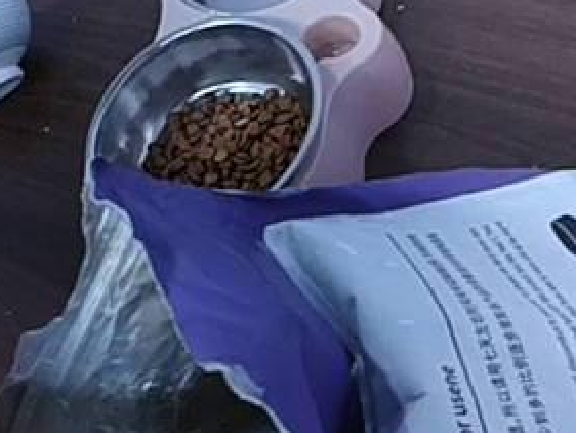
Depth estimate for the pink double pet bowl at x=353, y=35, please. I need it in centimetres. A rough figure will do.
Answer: 40 cm from the camera.
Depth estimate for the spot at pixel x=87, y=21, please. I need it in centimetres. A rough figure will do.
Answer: 53 cm from the camera.
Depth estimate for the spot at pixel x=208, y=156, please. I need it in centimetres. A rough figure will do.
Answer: 38 cm from the camera.
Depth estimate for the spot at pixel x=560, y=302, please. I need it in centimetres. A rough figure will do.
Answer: 14 cm from the camera.
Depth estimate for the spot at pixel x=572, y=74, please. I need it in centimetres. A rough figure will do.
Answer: 40 cm from the camera.
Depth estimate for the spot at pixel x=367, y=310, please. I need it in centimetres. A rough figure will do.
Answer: 12 cm from the camera.
